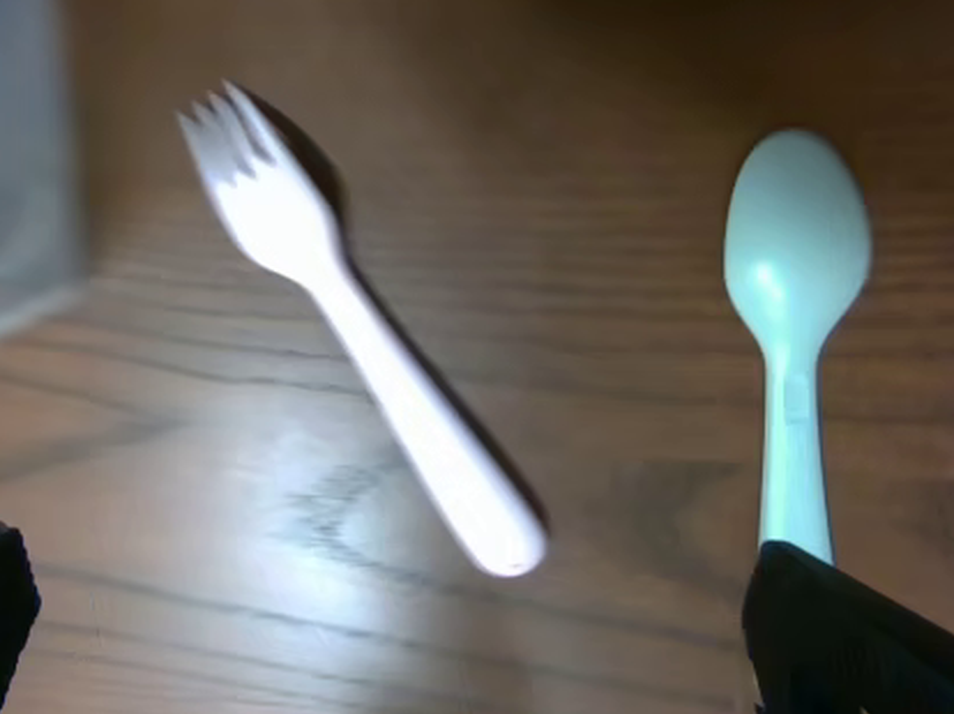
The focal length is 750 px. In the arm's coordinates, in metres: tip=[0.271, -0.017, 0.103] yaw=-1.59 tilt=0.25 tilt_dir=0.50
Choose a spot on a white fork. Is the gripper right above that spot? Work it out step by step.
White fork: pixel (275, 213)
Spot straight below the gripper: (433, 356)
Gap right in the image ≈ -0.044 m
Gap up in the image ≈ 0.039 m
Image right, in the arm's axes = (cos(yaw), sin(yaw)) = (cos(-1.59), sin(-1.59)) = (-0.019, -1.000)
Image up, in the arm's axes = (-sin(yaw), cos(yaw)) = (1.000, -0.019)
Move = gap right × image right + gap up × image up = -0.044 × (-0.019, -1.000) + 0.039 × (1.000, -0.019) = (0.040, 0.043) m
Goal = tip + move = (0.271, -0.017) + (0.040, 0.043) = (0.311, 0.026) m
Distance to move = √(0.040² + 0.043²) = 0.059 m
Lined up (within 0.02 m)? 0.059 ≥ 0.02, so no
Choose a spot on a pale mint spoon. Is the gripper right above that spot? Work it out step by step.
Pale mint spoon: pixel (796, 245)
Spot straight below the gripper: (433, 356)
Gap right in the image ≈ 0.088 m
Gap up in the image ≈ 0.034 m
Image right, in the arm's axes = (cos(yaw), sin(yaw)) = (cos(-1.59), sin(-1.59)) = (-0.019, -1.000)
Image up, in the arm's axes = (-sin(yaw), cos(yaw)) = (1.000, -0.019)
Move = gap right × image right + gap up × image up = 0.088 × (-0.019, -1.000) + 0.034 × (1.000, -0.019) = (0.032, -0.089) m
Goal = tip + move = (0.271, -0.017) + (0.032, -0.089) = (0.303, -0.106) m
Distance to move = √(0.032² + (-0.089)²) = 0.095 m
Lined up (within 0.02 m)? 0.095 ≥ 0.02, so no
